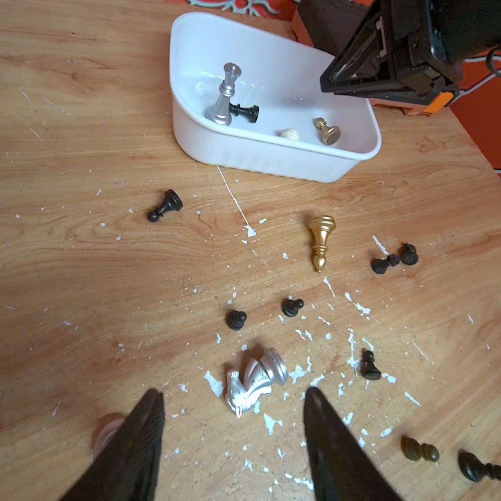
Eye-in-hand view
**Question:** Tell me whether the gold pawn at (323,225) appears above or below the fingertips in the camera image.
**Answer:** above

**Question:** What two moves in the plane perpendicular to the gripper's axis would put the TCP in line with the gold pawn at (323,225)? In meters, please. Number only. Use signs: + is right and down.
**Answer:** +0.097, +0.032

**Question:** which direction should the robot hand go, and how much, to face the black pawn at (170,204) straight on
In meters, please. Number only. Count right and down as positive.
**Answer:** -0.057, +0.000

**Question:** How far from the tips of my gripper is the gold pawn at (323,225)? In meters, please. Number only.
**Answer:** 0.236

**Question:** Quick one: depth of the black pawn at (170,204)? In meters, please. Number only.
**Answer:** 0.260

